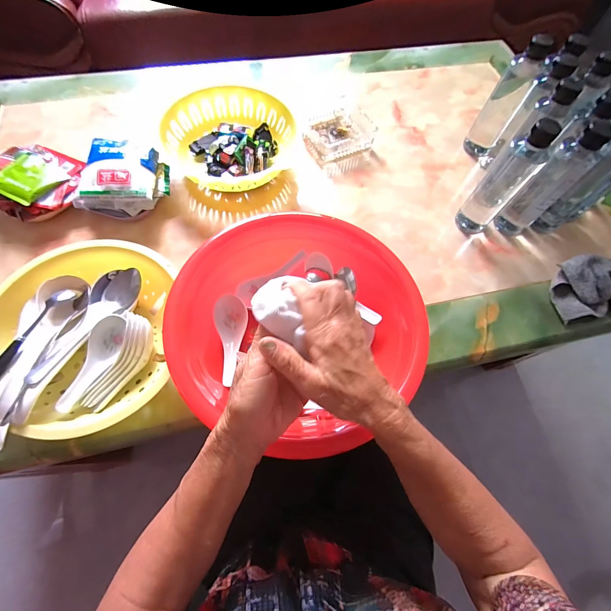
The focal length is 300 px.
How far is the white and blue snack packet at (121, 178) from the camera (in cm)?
50.5
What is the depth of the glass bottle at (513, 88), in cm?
53.2
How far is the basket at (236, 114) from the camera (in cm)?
54.9
